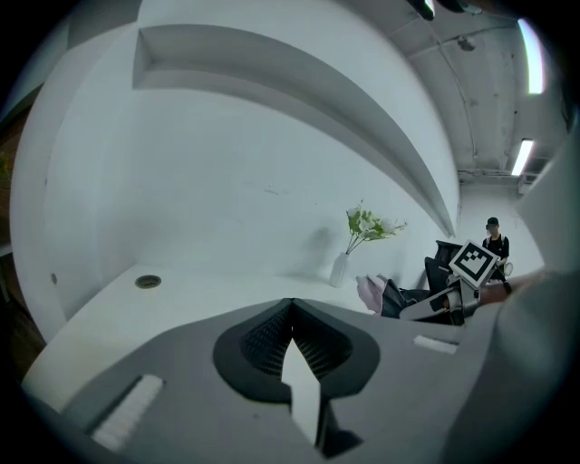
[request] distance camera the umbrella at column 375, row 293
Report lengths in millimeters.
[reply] ~240 millimeters
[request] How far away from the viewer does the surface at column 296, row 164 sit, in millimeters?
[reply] ~435 millimeters
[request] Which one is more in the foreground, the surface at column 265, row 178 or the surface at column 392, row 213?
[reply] the surface at column 265, row 178
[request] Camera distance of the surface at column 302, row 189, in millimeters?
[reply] ~460 millimeters
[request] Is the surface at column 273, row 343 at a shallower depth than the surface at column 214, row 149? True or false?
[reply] true
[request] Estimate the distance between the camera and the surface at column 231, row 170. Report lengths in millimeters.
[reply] ~362 millimeters
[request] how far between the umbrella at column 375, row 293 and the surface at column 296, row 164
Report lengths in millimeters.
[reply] ~432 millimeters
